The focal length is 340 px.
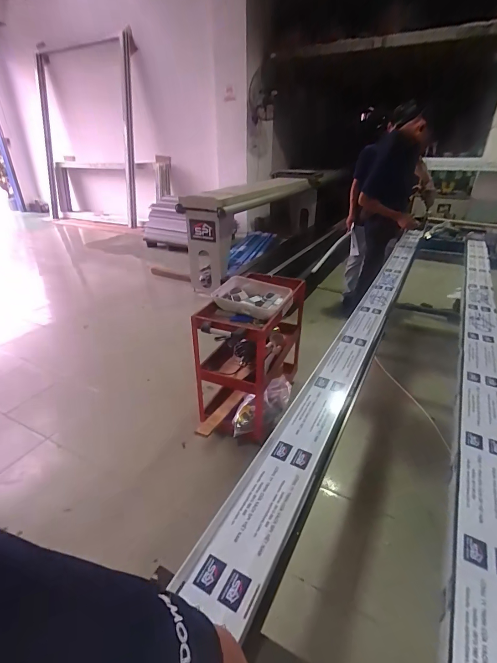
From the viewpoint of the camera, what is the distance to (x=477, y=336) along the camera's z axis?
1.065 m

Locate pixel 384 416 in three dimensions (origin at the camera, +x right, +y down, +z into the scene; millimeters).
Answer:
(804, 501, 1988)

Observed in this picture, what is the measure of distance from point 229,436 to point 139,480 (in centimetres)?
52.5

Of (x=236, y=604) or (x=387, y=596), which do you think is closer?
(x=236, y=604)

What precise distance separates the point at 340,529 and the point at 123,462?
1180 millimetres

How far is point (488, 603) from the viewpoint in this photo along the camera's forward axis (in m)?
0.440

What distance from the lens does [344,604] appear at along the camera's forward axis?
1.211m

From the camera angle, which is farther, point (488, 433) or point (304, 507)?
point (488, 433)

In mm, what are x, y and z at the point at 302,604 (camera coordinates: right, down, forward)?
(200, 1000, 1229)

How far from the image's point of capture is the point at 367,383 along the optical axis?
2.201m

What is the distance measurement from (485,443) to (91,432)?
2.006 m

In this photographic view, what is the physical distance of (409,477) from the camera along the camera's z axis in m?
1.601

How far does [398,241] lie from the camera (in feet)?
6.889

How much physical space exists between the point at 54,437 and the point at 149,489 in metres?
0.702

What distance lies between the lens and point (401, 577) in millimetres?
1221

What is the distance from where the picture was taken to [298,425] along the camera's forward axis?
717mm

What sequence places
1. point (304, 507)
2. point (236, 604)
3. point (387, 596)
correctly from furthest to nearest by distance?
point (387, 596) → point (304, 507) → point (236, 604)

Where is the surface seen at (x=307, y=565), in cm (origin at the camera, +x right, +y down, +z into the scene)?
(24.8, 98.4, 141.0)

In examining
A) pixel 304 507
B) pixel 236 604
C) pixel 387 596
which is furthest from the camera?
pixel 387 596

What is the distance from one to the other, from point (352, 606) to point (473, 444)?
3.025 feet

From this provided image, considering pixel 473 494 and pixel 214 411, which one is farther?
pixel 214 411

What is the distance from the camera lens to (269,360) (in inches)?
68.52

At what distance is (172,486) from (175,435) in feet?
0.888
